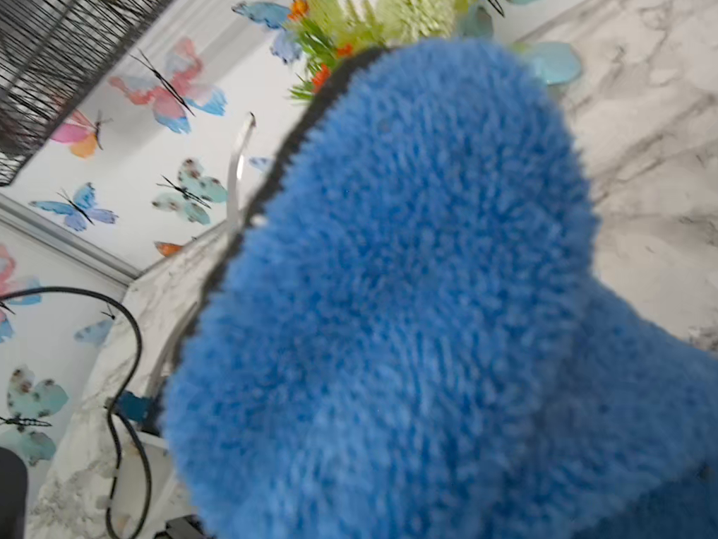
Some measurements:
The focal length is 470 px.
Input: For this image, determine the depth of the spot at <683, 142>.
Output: About 31.1 centimeters.
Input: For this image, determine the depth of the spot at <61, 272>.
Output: About 90.2 centimeters.
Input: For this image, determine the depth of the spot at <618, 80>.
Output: About 37.1 centimeters.
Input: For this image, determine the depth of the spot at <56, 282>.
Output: About 89.1 centimeters.
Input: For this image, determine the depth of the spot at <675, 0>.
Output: About 36.8 centimeters.
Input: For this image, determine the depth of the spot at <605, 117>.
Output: About 36.5 centimeters.
